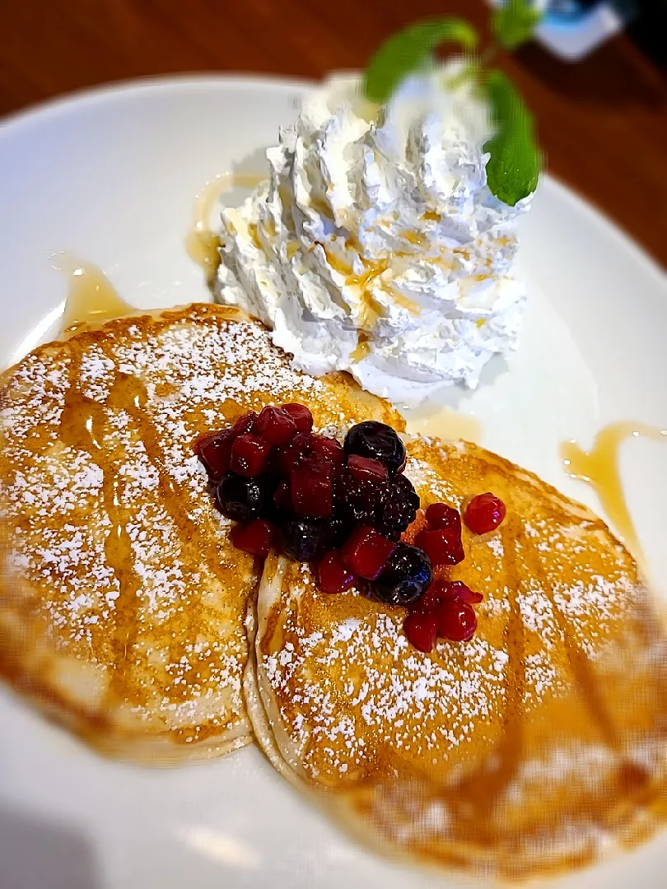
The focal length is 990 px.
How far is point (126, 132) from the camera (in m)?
0.258
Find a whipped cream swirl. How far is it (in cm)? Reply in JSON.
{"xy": [380, 242], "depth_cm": 21.9}
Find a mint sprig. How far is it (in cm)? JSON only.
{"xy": [497, 87], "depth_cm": 20.3}
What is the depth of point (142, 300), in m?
0.248
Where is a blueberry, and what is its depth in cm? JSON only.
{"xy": [403, 576], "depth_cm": 19.9}
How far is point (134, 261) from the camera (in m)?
0.251
